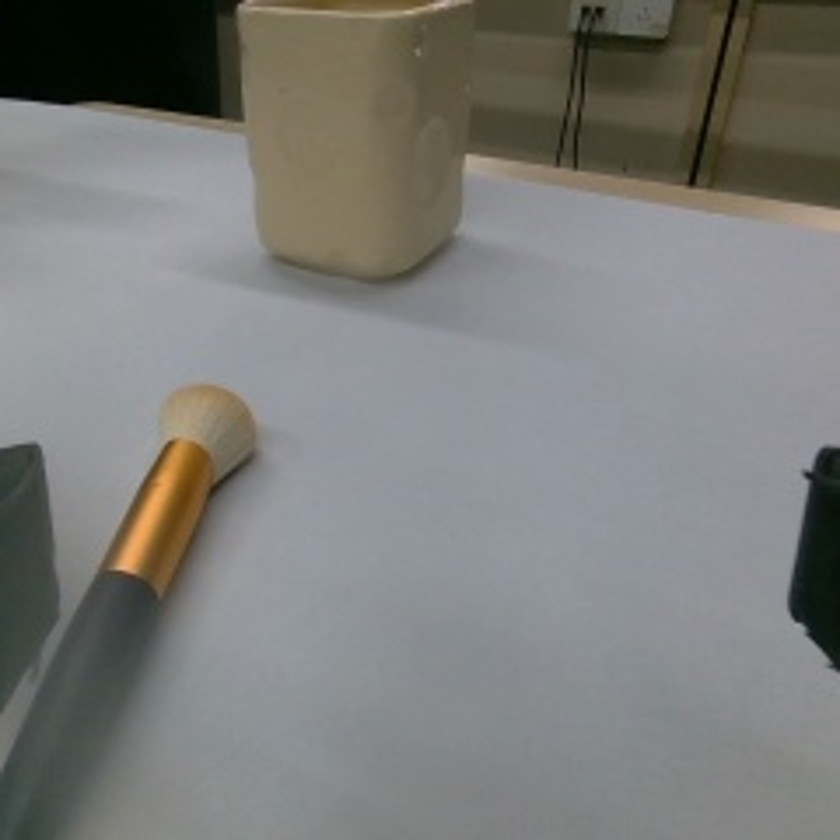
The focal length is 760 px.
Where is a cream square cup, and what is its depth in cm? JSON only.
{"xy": [355, 64], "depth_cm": 28.3}
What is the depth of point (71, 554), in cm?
20.6
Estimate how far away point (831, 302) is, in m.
0.32
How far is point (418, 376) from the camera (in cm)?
27.6
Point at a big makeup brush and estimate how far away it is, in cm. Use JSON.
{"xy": [208, 414], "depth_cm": 21.9}
